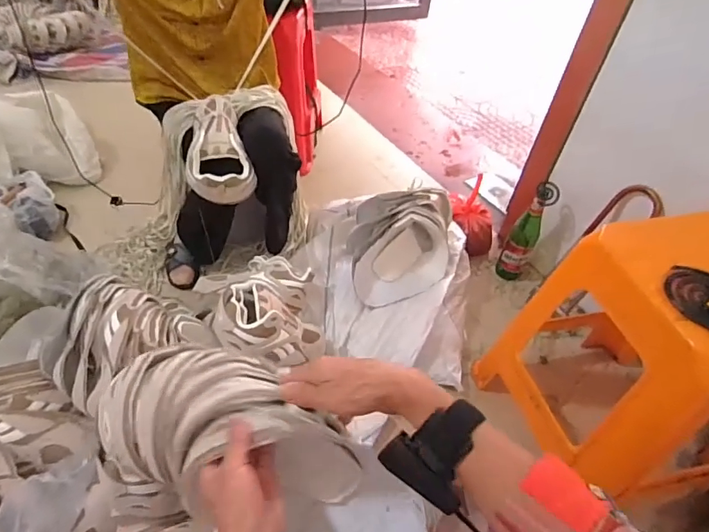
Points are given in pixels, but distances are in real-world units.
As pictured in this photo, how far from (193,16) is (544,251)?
1110 mm

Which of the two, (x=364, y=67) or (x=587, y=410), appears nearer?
(x=587, y=410)

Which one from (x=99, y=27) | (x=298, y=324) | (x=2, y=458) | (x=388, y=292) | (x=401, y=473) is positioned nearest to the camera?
(x=401, y=473)

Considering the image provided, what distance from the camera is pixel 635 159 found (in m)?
1.130

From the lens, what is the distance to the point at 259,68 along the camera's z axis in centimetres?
125.1

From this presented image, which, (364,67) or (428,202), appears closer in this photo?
(428,202)

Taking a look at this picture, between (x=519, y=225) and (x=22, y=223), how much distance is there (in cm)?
135.5

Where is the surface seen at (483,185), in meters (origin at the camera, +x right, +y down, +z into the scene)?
(0.454, -0.285, 1.703)

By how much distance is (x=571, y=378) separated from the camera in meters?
1.286

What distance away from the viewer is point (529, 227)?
1316 millimetres

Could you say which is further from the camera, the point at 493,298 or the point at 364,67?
the point at 364,67

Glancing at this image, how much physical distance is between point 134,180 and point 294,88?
25.41 inches

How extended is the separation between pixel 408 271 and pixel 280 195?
0.378 m

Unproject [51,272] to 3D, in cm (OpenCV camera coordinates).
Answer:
(-73.6, 1.6, 109.3)

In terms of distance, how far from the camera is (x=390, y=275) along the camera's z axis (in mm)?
1189

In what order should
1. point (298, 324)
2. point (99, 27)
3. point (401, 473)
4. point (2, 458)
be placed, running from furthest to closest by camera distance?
point (99, 27) > point (298, 324) > point (2, 458) > point (401, 473)

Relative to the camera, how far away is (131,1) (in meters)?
1.058

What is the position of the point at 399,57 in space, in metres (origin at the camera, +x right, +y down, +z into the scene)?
(0.248, -1.183, 2.697)

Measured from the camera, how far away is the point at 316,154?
1815 mm

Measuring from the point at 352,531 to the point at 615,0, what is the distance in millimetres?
1122

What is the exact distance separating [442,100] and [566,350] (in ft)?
4.513

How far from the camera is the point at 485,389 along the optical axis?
113.2cm

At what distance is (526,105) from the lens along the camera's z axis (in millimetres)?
2350
